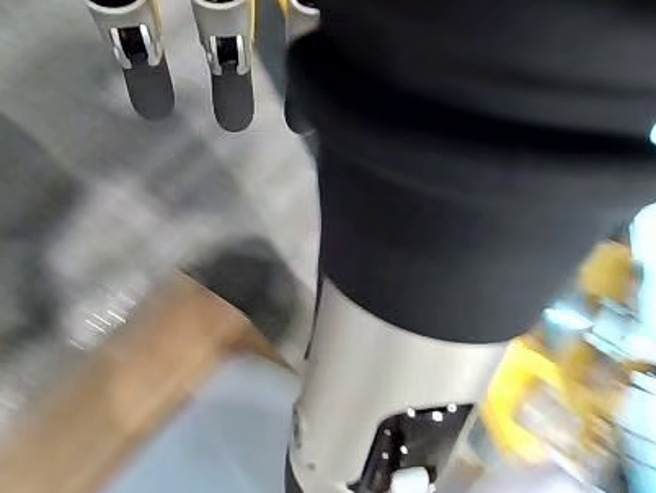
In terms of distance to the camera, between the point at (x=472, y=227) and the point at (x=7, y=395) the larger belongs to the point at (x=7, y=395).
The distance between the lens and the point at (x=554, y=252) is 7.6 centimeters.
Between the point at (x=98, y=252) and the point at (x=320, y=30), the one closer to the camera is the point at (x=320, y=30).
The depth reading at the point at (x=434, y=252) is 7.7 centimeters.
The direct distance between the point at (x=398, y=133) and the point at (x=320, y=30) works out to 2.0 centimeters.
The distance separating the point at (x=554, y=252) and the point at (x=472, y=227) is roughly 1.4 centimeters.
